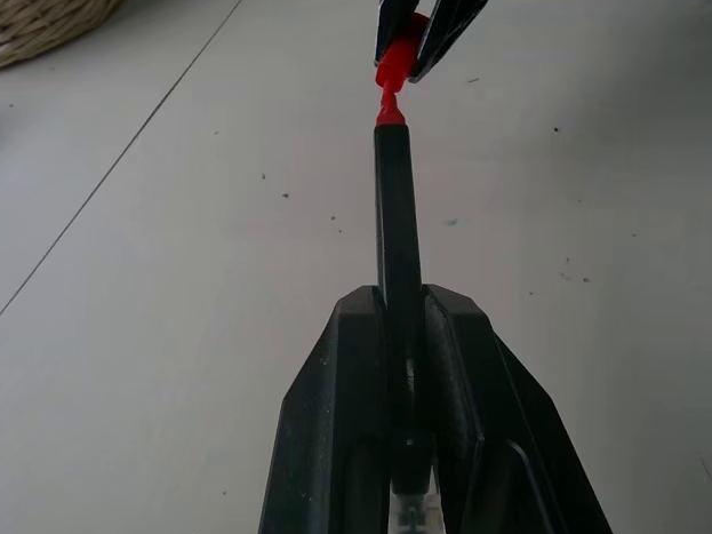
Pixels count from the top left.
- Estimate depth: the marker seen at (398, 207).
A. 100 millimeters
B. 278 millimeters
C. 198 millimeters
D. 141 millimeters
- A
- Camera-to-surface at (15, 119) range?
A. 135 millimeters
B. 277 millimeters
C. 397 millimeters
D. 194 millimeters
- B
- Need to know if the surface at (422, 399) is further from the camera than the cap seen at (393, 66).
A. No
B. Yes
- A
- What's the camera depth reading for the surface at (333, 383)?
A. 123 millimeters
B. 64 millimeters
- B
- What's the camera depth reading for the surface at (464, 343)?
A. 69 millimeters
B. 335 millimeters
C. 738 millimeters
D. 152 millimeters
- A
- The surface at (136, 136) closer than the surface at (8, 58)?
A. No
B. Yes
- B
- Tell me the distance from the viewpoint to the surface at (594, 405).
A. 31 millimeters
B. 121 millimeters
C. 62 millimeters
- B
